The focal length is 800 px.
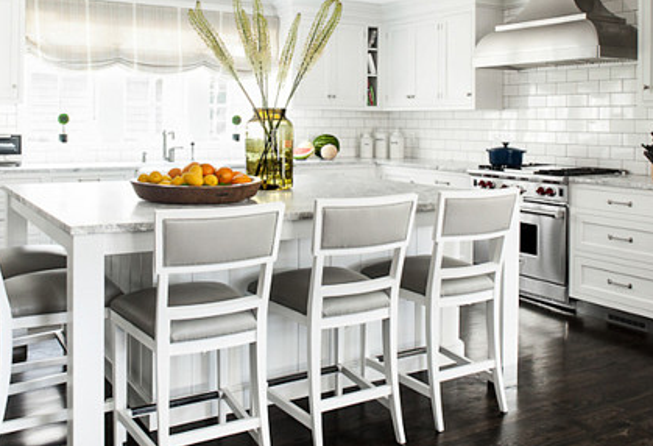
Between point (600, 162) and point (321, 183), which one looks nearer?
point (321, 183)

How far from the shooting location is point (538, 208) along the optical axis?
18.3ft

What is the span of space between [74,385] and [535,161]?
15.6 feet

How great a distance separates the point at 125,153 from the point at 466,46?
305 cm

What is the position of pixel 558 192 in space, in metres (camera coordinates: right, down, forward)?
(1.58, -0.21, 5.44)

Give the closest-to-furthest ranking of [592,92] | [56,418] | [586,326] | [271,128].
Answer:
1. [56,418]
2. [271,128]
3. [586,326]
4. [592,92]

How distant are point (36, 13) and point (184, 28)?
4.05 feet

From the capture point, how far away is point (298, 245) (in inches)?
141

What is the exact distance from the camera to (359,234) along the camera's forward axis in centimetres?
295

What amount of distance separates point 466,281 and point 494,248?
0.66ft

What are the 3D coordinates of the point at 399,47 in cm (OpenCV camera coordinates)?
(68, -163, 747)

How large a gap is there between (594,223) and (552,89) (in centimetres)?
155

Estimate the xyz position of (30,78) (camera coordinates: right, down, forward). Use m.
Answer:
(-2.42, -1.18, 6.52)

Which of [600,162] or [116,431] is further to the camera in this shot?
[600,162]

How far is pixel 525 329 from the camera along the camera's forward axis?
5021 millimetres

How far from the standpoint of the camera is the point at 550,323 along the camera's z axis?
17.1 ft

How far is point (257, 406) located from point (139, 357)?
2.41 feet

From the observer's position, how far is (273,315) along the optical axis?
3515mm

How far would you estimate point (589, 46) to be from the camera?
17.5 feet

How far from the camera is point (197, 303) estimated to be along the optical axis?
278 centimetres

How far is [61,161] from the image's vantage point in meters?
6.67

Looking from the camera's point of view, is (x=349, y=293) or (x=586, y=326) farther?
(x=586, y=326)

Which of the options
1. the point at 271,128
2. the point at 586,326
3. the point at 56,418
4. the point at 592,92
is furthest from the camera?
the point at 592,92
